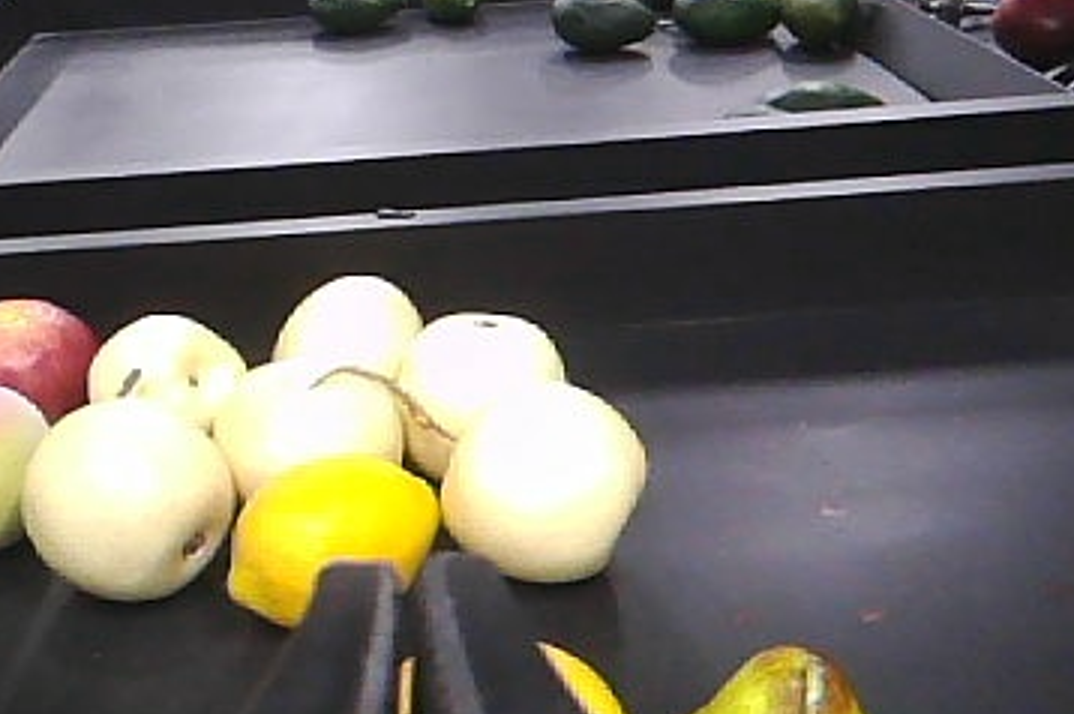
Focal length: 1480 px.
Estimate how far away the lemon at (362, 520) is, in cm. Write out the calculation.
Physical size: about 8.6 cm
Opposite edges: (233, 568), (433, 494)
Size in pixels = sqrt((433 - 233)^2 + (568 - 494)^2) = 213 px
Depth = focal length * physical size / size in pixels = 1480 * 8.6 / 213 = 59.8 cm
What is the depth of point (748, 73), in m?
1.283
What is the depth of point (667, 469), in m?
0.691
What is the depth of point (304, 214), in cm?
92.7
